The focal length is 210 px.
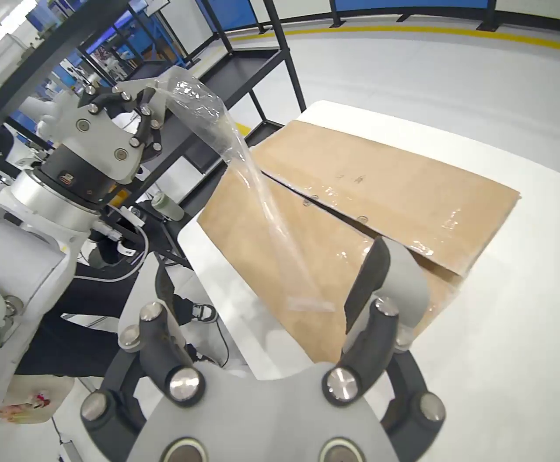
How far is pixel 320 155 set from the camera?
284 millimetres

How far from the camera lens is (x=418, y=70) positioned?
140.5 centimetres

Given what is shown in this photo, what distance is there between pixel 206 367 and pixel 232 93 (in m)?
0.73

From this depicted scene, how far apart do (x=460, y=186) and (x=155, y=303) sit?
0.27 m

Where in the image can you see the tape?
[246, 166]

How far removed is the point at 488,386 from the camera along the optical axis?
0.765ft

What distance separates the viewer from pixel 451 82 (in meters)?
1.25

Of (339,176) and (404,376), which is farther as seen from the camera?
(339,176)

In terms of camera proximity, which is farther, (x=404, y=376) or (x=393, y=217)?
(x=393, y=217)

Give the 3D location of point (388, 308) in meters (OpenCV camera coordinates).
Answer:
(0.042, 0.028, 0.075)

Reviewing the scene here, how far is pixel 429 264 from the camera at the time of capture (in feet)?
0.55

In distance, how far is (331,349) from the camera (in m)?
0.18

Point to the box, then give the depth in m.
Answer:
(440, 233), 0.174 m

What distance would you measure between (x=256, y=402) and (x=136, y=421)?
0.04m

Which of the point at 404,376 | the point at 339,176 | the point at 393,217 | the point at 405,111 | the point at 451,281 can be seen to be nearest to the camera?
the point at 404,376

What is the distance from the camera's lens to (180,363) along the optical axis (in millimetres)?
66

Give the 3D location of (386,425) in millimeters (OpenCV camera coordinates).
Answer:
(37, 62, 64)

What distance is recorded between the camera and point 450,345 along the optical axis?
26.9 centimetres

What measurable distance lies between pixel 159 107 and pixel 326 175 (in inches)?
7.54
